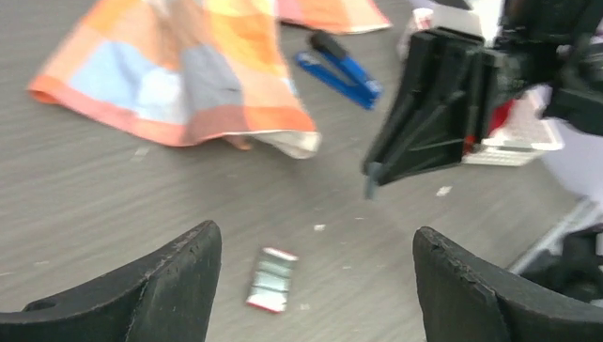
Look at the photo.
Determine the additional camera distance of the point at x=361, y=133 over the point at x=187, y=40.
Compared with the point at x=187, y=40, the point at x=361, y=133 is farther from the lens by 100 mm.
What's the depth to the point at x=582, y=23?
The distance between the camera and the point at x=582, y=23 comes out to 305 mm.
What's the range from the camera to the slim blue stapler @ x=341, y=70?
Seen from the camera, the slim blue stapler @ x=341, y=70 lies at a depth of 651 mm.
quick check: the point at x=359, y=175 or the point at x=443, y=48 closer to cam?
Between the point at x=359, y=175 and the point at x=443, y=48, the one closer to the camera is the point at x=443, y=48.
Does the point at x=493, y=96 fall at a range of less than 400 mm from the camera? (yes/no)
yes
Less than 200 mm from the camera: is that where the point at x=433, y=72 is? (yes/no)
no
